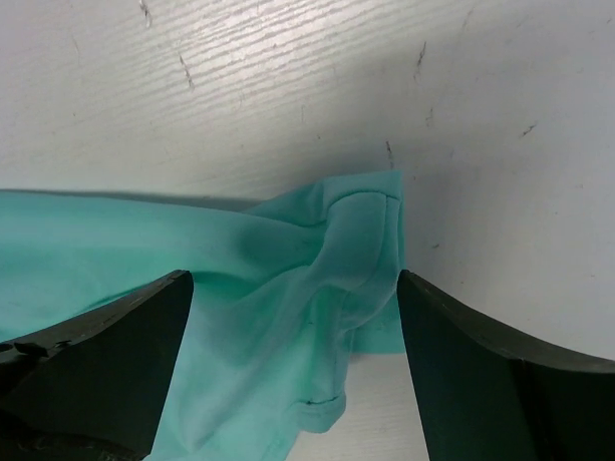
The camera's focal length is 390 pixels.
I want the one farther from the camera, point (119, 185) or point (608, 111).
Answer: point (119, 185)
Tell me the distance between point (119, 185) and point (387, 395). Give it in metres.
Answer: 0.207 m
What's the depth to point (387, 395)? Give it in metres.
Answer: 0.254 m
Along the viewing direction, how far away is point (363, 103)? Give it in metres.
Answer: 0.183 m
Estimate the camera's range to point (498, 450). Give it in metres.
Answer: 0.073 m
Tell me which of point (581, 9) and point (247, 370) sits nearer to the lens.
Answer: point (581, 9)
